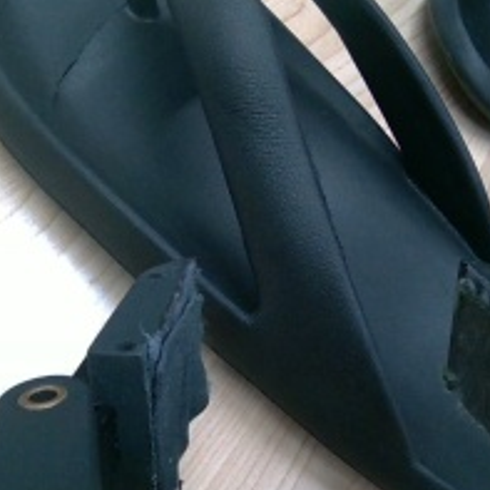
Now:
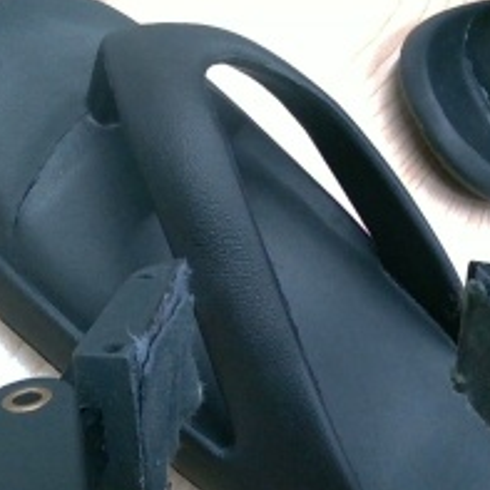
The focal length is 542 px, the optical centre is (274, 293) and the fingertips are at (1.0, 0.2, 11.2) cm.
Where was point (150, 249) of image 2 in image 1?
[183, 137]
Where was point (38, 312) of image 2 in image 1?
[75, 173]
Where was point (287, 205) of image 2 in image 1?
[314, 108]
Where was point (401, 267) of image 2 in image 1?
[426, 175]
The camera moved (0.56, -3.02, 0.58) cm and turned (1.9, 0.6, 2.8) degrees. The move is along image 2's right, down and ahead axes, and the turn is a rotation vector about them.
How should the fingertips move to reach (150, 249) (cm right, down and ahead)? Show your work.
In image 1: (183, 137)
Lens distortion: small
Without the rotation = (183, 137) rotated by (-1.9, -0.6, -2.8) degrees = (171, 161)
Disparity in y = 161 - 249 = -88 px
Pixels from centre = 161 - 293 = -132 px
Depth = (focal length * move down - pixels from centre * move ahead) / disparity = (542 * (-3.02) - (-132) * 0.58) / (-88) = (-1636.84 - (-76.56)) / (-88) = -1560.28 / (-88) = 17.7 cm
Right of the camera = (x - centre x) * depth / focal length = (150 - 274) * 17.7 / 542 = -4.0 cm
Down from the camera = (y - centre y) * depth / focal length = (249 - 293) * 17.7 / 542 = -1.4 cm
From the fingertips = (right, down, depth) - fingertips = (-4.0, -1.4, 17.7) - (1.0, 0.2, 11.2) = (-5.0, -1.6, 6.5) cm
Between the fingers? no
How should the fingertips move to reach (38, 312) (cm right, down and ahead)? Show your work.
In image 1: (75, 173)
Lens distortion: small
Without the rotation = (75, 173) rotated by (-1.9, -0.6, -2.8) degrees = (65, 201)
Disparity in y = 201 - 312 = -111 px
Pixels from centre = 201 - 293 = -92 px
Depth = (focal length * move down - pixels from centre * move ahead) / disparity = (542 * (-3.02) - (-92) * 0.58) / (-111) = (-1636.84 - (-53.36)) / (-111) = -1583.48 / (-111) = 14.3 cm
Right of the camera = (x - centre x) * depth / focal length = (38 - 274) * 14.3 / 542 = -6.2 cm
Down from the camera = (y - centre y) * depth / focal length = (312 - 293) * 14.3 / 542 = 0.5 cm
From the fingertips = (right, down, depth) - fingertips = (-6.2, 0.5, 14.3) - (1.0, 0.2, 11.2) = (-7.2, 0.3, 3.1) cm
Between the fingers? no
